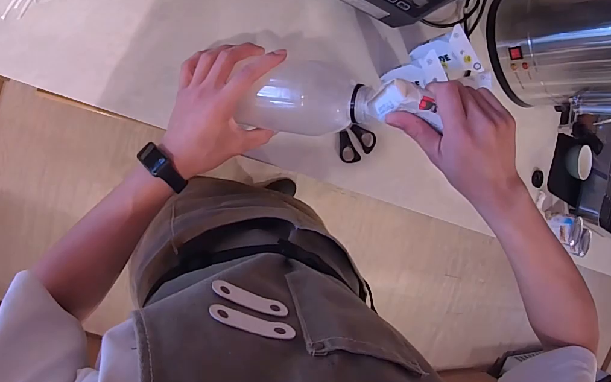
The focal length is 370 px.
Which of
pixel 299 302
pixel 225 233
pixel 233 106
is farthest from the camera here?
pixel 225 233

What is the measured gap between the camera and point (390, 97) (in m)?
0.326

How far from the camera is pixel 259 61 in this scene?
36.4 centimetres

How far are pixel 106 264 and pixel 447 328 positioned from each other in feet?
7.098

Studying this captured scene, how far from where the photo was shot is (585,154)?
75.1 centimetres

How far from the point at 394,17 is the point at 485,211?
311 millimetres

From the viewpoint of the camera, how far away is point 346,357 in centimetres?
24.3

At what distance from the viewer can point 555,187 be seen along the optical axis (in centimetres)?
81.3

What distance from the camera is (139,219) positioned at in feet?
1.211

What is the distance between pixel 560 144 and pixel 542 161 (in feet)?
0.286

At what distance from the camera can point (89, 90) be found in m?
0.430

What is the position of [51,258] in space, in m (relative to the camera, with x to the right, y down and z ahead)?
(-0.244, 0.070, 0.295)

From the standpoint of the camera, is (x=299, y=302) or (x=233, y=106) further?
(x=233, y=106)

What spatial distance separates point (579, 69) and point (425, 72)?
33.7 cm

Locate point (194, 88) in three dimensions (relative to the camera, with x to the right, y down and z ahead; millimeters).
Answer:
(-120, -111, 381)

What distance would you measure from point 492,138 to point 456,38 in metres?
0.265

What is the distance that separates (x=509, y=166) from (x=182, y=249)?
363 millimetres

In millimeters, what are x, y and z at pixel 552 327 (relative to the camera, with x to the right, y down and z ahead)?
(271, 151, 318)

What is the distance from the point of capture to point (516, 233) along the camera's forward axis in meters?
0.329

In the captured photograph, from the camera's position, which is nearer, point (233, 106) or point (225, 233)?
point (233, 106)

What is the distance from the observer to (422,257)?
182.5 centimetres

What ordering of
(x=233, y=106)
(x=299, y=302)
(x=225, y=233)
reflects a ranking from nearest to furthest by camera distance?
(x=299, y=302)
(x=233, y=106)
(x=225, y=233)
